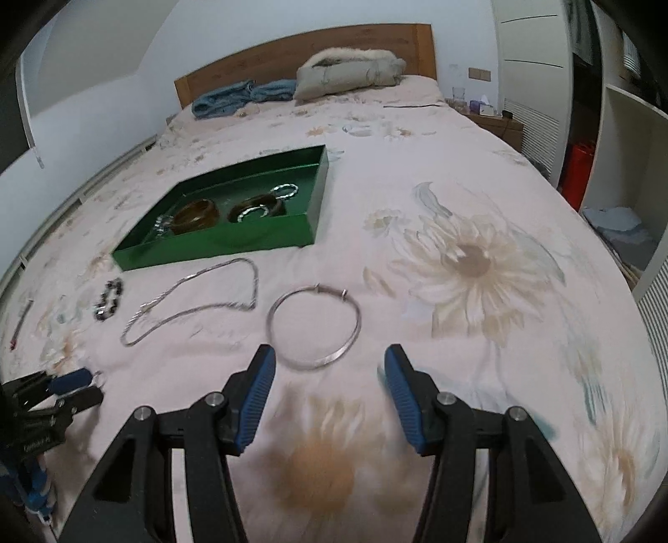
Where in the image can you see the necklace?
[192, 301]

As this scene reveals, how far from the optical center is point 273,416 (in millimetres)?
134

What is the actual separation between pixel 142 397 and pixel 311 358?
145 millimetres

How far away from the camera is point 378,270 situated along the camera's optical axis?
0.198 m

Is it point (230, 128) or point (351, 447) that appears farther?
point (230, 128)

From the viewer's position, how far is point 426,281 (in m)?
0.181

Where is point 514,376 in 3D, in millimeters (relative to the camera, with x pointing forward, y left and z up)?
(116, -109, -57)

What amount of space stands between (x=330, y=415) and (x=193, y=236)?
8.49 inches

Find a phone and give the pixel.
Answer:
[21,324]

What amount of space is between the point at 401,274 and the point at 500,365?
0.327 ft

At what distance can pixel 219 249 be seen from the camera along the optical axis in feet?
0.811

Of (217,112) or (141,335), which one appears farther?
(217,112)

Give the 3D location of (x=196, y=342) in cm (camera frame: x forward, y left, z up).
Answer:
(17.8, 10.5, -4.8)

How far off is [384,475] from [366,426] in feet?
0.100

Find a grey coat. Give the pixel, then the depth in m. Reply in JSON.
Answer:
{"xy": [347, 71], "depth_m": 0.883}

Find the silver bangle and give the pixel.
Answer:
[314,324]

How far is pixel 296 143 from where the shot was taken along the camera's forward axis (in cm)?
50.8

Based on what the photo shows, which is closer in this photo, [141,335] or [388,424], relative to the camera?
[388,424]

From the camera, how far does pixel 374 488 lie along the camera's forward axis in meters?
0.095

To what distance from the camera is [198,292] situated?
219mm

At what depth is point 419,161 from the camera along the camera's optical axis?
341 millimetres
